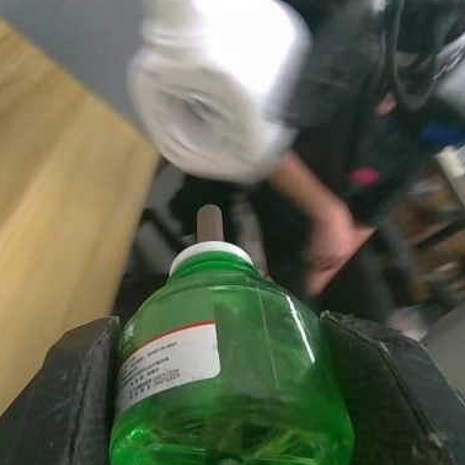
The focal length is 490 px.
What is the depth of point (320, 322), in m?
0.095
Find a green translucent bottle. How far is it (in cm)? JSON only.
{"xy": [233, 422], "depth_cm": 7.5}
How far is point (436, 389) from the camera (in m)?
0.065
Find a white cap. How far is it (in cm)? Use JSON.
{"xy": [210, 246], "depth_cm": 11.4}
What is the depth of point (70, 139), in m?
0.498
